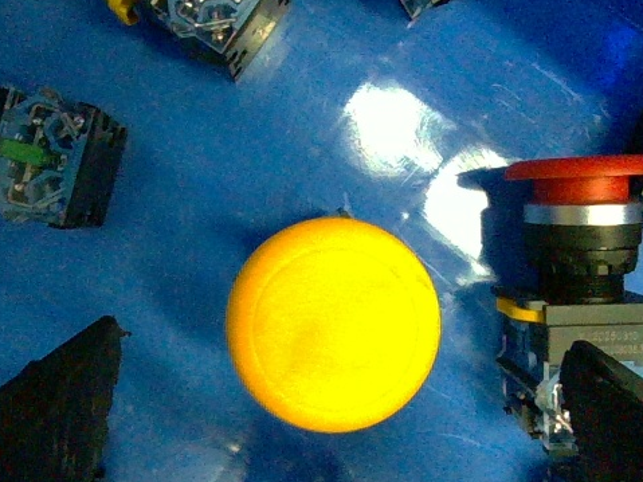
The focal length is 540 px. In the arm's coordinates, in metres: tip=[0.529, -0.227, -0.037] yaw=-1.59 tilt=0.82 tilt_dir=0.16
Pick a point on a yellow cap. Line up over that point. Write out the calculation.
Yellow cap: pixel (332, 321)
Spot straight below the gripper: (337, 339)
Gap right in the picture ≈ 0.001 m
Gap up in the picture ≈ 0.002 m
Picture right, in the arm's axes = (cos(yaw), sin(yaw)) = (cos(-1.59), sin(-1.59)) = (-0.019, -1.000)
Picture up, in the arm's axes = (-sin(yaw), cos(yaw)) = (1.000, -0.019)
Move = gap right × picture right + gap up × picture up = 0.001 × (-0.019, -1.000) + 0.002 × (1.000, -0.019) = (0.002, -0.001) m
Goal = tip + move = (0.529, -0.227) + (0.002, -0.001) = (0.531, -0.228) m
Length of the move = √(0.002² + (-0.001)²) = 0.002 m
Lined up before the move (within 0.02 m)? 0.002 < 0.02, so yes
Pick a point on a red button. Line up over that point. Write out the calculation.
Red button: pixel (583, 184)
Spot straight below the gripper: (337, 339)
Gap right in the picture ≈ 0.059 m
Gap up in the picture ≈ 0.041 m
Picture right, in the arm's axes = (cos(yaw), sin(yaw)) = (cos(-1.59), sin(-1.59)) = (-0.019, -1.000)
Picture up, in the arm's axes = (-sin(yaw), cos(yaw)) = (1.000, -0.019)
Move = gap right × picture right + gap up × picture up = 0.059 × (-0.019, -1.000) + 0.041 × (1.000, -0.019) = (0.040, -0.060) m
Goal = tip + move = (0.529, -0.227) + (0.040, -0.060) = (0.569, -0.287) m
Length of the move = √(0.040² + (-0.060)²) = 0.072 m
Lined up before the move (within 0.02 m)? 0.072 ≥ 0.02, so no
